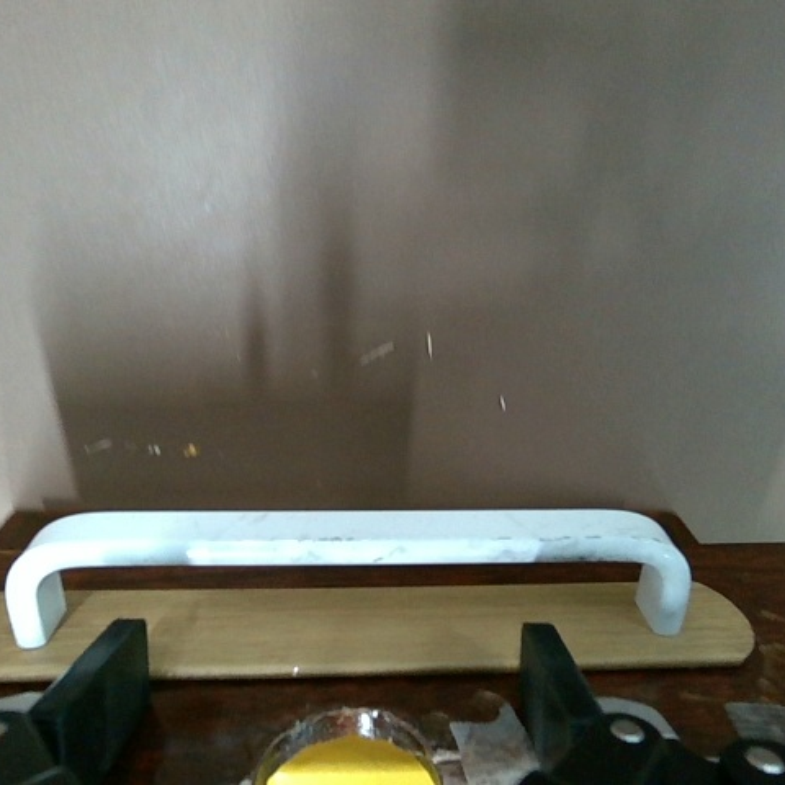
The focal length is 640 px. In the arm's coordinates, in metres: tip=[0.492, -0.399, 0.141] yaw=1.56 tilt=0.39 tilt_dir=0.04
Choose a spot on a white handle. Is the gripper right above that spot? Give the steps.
White handle: at (339, 533)
Going straight down, the gripper lands at: (336, 639)
Error right in the picture ≈ 0.001 m
Error up in the picture ≈ 0.018 m
Picture right, in the arm's axes = (cos(yaw), sin(yaw)) = (cos(1.56), sin(1.56)) = (0.011, 1.000)
Picture up, in the arm's axes = (-sin(yaw), cos(yaw)) = (-1.000, 0.011)
Move = error right * picture right + error up * picture up = 0.001 * (0.011, 1.000) + 0.018 * (-1.000, 0.011) = (-0.018, 0.001) m
Goal = tip + move = (0.492, -0.399) + (-0.018, 0.001) = (0.474, -0.398) m
Distance to move = sqrt((-0.018)^2 + 0.001^2) = 0.018 m
Lined up (within 0.02 m)? 0.018 < 0.02, so yes
